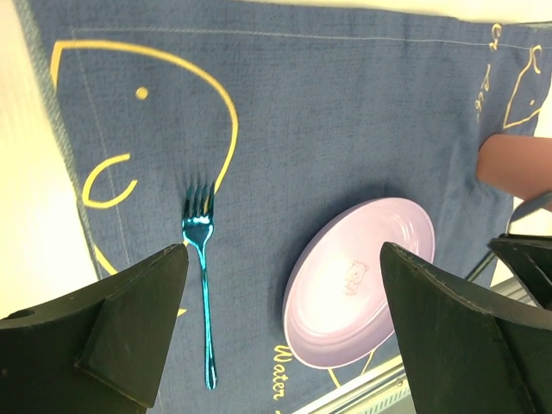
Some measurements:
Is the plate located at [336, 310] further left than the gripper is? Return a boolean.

False

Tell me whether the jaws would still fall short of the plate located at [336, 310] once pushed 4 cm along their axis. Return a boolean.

True

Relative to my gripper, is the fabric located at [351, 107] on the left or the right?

right

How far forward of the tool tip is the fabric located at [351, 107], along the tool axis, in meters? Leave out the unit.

0.164

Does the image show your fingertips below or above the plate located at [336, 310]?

Above

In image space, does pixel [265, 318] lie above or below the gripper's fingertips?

Below

